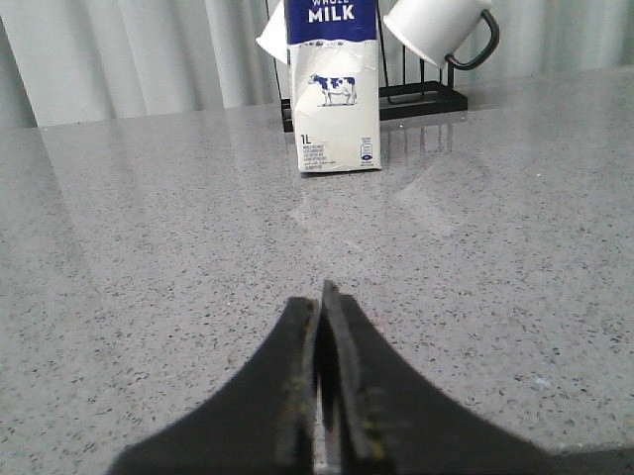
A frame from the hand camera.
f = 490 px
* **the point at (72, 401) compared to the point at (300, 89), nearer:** point at (72, 401)
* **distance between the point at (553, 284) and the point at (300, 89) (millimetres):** 242
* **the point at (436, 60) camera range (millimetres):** 545
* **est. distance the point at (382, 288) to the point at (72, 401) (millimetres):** 156
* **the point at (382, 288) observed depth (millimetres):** 265
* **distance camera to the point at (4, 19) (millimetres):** 672
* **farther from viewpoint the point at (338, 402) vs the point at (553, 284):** point at (553, 284)
